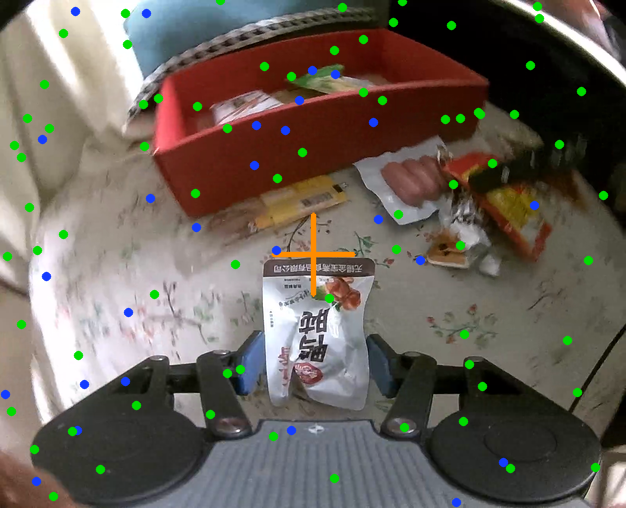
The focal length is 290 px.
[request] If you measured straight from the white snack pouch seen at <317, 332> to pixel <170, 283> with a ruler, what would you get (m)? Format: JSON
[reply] {"value_m": 0.113}
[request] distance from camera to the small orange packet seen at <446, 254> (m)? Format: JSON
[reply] {"value_m": 0.180}
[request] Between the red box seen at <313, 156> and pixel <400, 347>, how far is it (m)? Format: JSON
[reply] {"value_m": 0.142}
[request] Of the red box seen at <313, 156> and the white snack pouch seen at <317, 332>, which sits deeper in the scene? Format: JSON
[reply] {"value": "red box"}
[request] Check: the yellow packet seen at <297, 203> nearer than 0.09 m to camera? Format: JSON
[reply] {"value": false}
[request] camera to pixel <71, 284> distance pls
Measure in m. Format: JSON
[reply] {"value_m": 0.191}
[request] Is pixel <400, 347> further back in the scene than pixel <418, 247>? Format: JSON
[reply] {"value": false}
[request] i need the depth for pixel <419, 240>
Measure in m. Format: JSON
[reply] {"value_m": 0.193}
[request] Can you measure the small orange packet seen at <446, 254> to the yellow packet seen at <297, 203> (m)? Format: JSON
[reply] {"value_m": 0.109}
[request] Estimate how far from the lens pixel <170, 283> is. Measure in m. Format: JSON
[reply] {"value_m": 0.189}
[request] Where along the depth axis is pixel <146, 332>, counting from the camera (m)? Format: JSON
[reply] {"value_m": 0.174}
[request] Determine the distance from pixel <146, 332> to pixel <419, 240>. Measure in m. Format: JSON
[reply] {"value_m": 0.199}
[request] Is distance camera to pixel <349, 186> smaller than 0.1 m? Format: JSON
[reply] {"value": false}
